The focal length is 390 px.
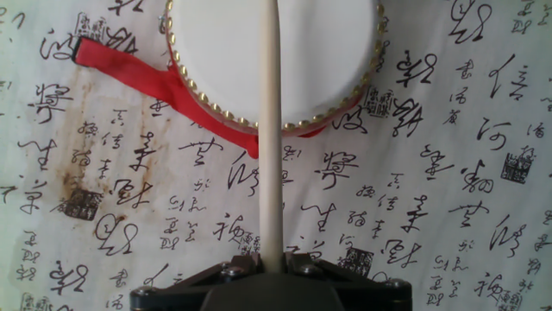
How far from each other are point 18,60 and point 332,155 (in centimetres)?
33.1

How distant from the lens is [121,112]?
399 mm

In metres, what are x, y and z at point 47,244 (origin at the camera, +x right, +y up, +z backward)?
(-0.241, -0.096, -0.408)

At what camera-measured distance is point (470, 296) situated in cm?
44.1

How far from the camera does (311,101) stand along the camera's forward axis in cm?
29.4

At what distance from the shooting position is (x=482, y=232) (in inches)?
17.03

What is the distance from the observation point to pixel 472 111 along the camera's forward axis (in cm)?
41.6

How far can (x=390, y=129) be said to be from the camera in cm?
41.1

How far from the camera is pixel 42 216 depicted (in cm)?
40.5

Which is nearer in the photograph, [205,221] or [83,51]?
[83,51]

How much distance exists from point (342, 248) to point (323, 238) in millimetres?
25

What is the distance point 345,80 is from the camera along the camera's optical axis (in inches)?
11.56

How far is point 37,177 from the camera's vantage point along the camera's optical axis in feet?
1.317

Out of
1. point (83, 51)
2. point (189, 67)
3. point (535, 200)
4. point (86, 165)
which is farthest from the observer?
point (535, 200)

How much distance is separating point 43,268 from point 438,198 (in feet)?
1.403

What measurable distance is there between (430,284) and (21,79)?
0.483 metres

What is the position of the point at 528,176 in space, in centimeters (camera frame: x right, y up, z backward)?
(27.3, -2.7, -42.7)

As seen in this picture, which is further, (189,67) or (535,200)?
(535,200)

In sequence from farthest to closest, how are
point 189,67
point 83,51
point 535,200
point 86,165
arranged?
point 535,200, point 86,165, point 83,51, point 189,67

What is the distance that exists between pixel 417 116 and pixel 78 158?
0.354m

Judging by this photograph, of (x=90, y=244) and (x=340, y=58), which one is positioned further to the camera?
(x=90, y=244)

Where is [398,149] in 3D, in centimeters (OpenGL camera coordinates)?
(12.8, 0.2, -41.6)

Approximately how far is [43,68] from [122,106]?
0.278 ft
